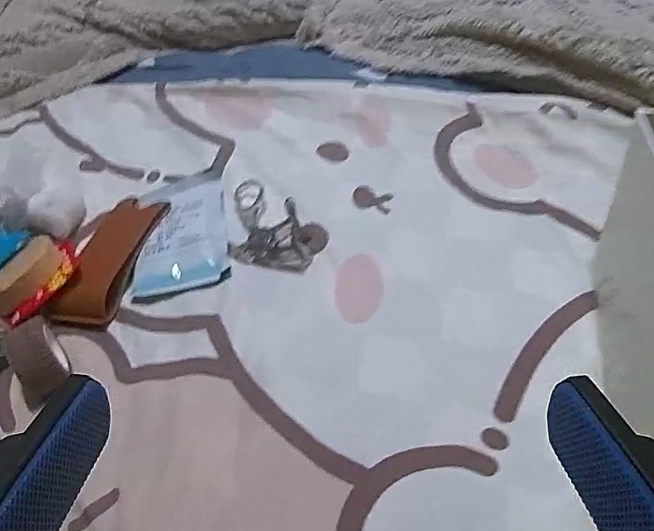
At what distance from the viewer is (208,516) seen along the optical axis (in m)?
0.217

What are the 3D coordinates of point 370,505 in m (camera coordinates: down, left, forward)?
(0.108, -0.019, 0.216)

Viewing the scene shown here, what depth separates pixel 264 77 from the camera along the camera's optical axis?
18.03 inches

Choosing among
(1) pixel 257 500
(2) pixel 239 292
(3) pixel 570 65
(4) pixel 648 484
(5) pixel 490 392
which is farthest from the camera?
(3) pixel 570 65

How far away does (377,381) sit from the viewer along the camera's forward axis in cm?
25.9

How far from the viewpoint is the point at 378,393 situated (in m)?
0.255

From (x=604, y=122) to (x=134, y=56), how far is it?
47.5cm

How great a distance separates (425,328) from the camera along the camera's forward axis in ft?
0.912

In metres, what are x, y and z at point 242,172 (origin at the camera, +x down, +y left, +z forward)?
(-0.068, 0.062, 0.377)

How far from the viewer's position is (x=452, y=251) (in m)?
0.312

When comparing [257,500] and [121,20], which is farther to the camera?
[121,20]

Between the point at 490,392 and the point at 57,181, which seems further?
the point at 57,181

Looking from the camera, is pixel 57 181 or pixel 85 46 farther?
pixel 85 46

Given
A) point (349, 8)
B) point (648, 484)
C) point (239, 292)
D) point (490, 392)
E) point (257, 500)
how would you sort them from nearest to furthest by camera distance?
point (648, 484), point (257, 500), point (490, 392), point (239, 292), point (349, 8)

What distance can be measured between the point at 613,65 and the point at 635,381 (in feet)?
0.883

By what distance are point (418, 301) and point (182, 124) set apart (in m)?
0.260

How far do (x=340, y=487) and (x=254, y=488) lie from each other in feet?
0.129

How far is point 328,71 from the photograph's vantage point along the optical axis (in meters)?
0.453

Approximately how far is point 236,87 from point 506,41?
0.239 metres

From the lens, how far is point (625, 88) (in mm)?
348

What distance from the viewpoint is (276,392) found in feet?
0.852

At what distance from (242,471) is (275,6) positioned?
0.501 m

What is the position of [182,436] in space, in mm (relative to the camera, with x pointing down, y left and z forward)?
(87, 73, 246)
